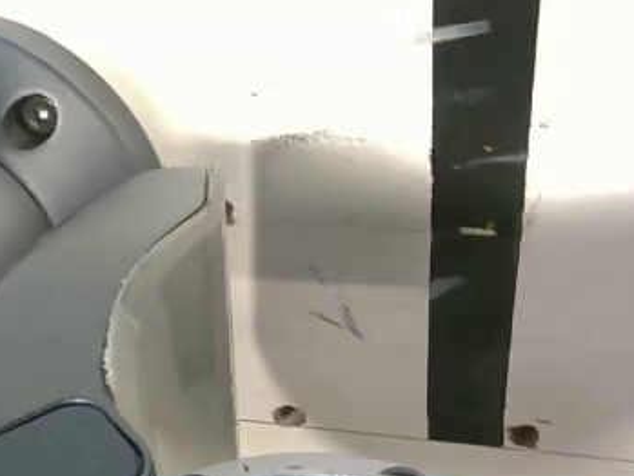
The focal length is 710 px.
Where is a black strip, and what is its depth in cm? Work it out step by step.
Pixel: (485, 135)
Edges: (433, 131), (527, 138)
Apparent size = √((527 - 433)² + (138 - 131)²) = 94 px
Actual size ≈ 2.0 cm
Depth = focal length × actual size / apparent size = 710 × 2.0 / 94 = 15.1 cm
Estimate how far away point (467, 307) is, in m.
0.180
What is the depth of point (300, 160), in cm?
17.2
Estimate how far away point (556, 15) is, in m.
0.140
